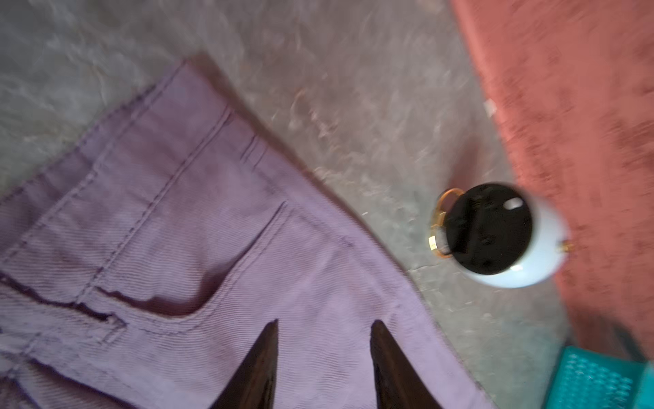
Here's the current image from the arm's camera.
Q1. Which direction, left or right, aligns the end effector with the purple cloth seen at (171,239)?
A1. left

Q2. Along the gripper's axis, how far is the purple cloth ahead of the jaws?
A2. approx. 0.057 metres

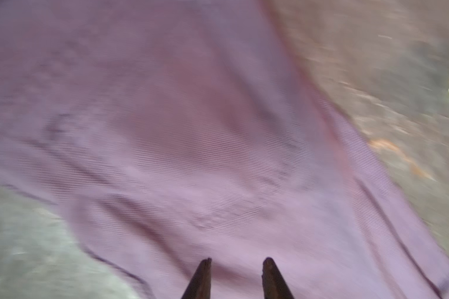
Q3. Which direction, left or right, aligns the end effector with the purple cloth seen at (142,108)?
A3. left

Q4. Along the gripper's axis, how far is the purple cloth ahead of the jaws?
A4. approx. 0.079 metres

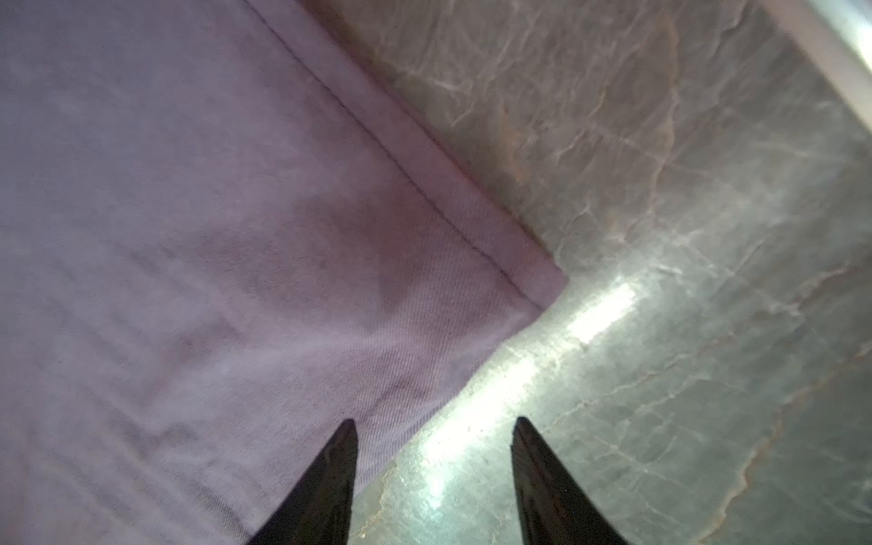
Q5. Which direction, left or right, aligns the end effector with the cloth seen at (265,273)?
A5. left

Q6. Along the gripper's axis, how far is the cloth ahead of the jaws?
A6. approx. 0.055 metres

